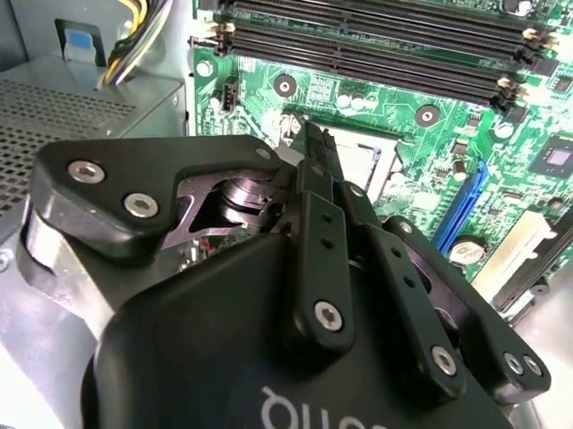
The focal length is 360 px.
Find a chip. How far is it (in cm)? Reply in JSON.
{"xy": [553, 161], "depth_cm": 18.5}
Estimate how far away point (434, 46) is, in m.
0.16
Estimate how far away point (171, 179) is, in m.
0.09
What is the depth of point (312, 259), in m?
0.08
